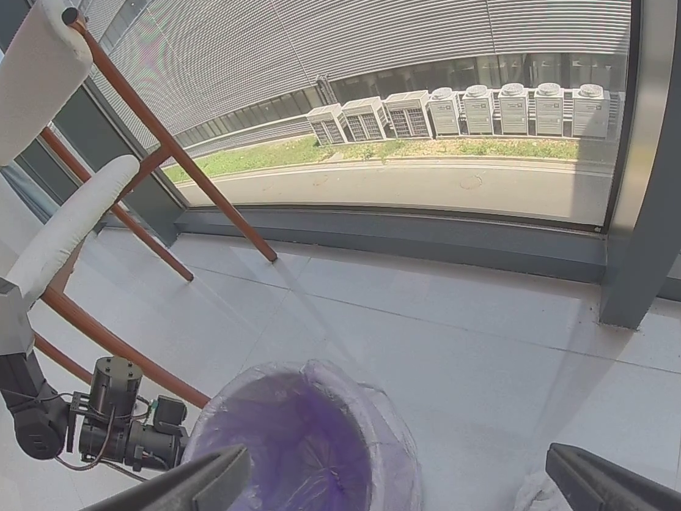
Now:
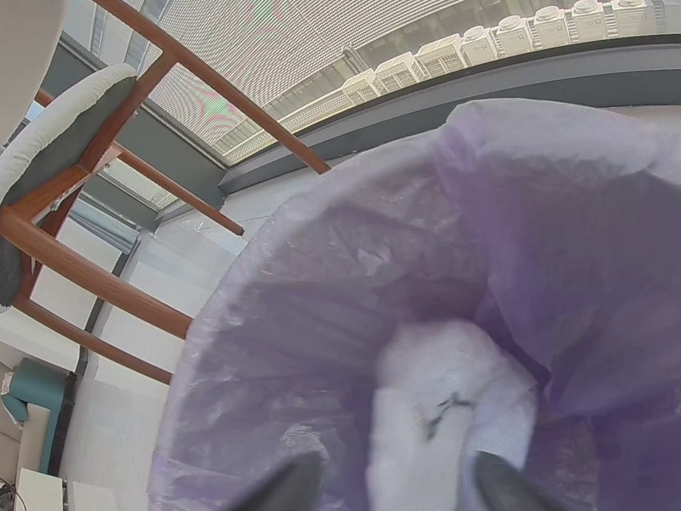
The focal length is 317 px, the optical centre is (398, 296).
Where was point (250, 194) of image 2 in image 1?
[202, 241]
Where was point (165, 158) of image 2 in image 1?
[134, 189]
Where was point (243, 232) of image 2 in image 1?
[193, 279]
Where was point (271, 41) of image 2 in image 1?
[246, 139]
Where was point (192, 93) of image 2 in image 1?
hidden
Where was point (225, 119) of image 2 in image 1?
hidden
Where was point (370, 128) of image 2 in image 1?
[309, 231]
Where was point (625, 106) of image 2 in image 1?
[482, 266]
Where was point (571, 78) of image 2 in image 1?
[448, 243]
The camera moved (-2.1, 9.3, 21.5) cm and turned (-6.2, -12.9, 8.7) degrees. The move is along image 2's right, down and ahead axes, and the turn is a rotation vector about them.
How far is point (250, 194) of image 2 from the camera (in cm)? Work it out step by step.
Match in image 1: (202, 241)
Lens distortion: too large to triangulate
Depth ≈ 89.9 cm
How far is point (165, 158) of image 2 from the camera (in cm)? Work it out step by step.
Match in image 1: (134, 189)
Lens distortion: too large to triangulate
Depth ≈ 85.6 cm
